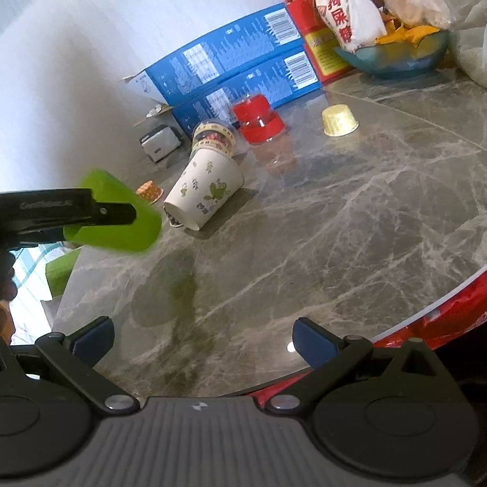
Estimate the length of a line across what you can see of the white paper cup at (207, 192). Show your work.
Real span ≈ 5.9 cm
Opposite edges: (182, 172), (222, 204)
Span in the image = √((222 − 182)² + (204 − 172)²) = 51 px
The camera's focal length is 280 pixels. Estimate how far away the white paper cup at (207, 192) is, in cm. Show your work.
Distance from the camera = focal length × real span / span in the image = 280 × 5.9 / 51 = 32.4 cm
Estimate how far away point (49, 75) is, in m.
0.648
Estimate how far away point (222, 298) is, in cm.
23.8
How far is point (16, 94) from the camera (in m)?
0.662
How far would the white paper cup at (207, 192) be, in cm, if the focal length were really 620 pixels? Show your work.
Distance from the camera = focal length × real span / span in the image = 620 × 5.9 / 51 = 71.7 cm
